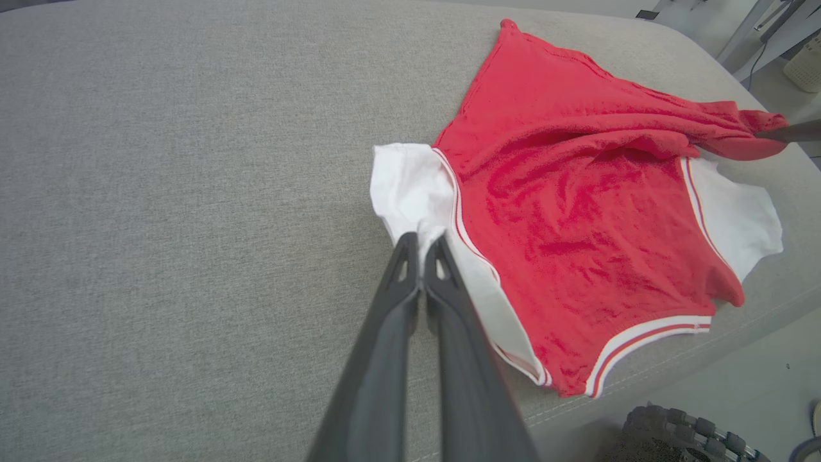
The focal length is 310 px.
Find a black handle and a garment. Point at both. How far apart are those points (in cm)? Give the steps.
Black handle: at (360, 437), depth: about 5.1 cm
Garment: at (605, 235), depth: about 25.4 cm
Gap across the image: about 17.1 cm
Depth gap = 25.4 - 5.1 = 20.3 cm
Distance = sqrt(gap across the image^2 + depth gap^2) = sqrt(17.1^2 + 20.3^2) = 26.5 cm
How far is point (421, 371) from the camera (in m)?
0.201
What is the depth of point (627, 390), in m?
0.228
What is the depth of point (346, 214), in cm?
23.0
